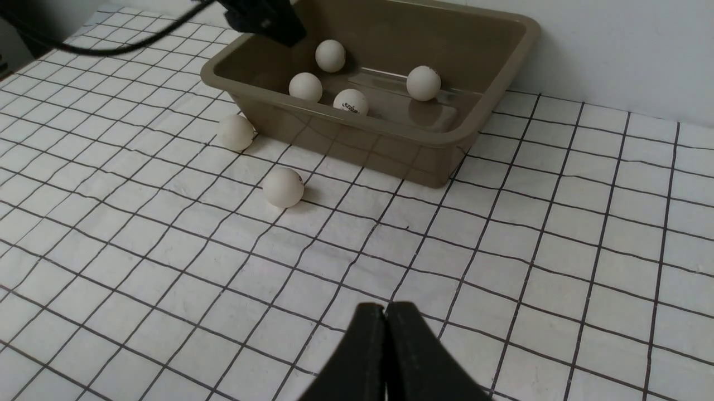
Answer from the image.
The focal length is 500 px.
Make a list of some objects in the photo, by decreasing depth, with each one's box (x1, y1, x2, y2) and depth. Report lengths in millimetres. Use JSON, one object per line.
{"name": "white ball", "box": [315, 40, 346, 73], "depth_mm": 653}
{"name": "white ball", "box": [289, 72, 323, 102], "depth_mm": 600}
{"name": "white ball", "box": [407, 66, 441, 101], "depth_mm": 595}
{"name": "white ball", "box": [333, 89, 369, 115], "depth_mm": 575}
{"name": "white ball", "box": [218, 115, 254, 152], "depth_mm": 572}
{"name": "white ball", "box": [262, 167, 304, 208], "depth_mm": 500}
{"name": "brown plastic bin", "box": [201, 0, 540, 187], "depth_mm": 468}

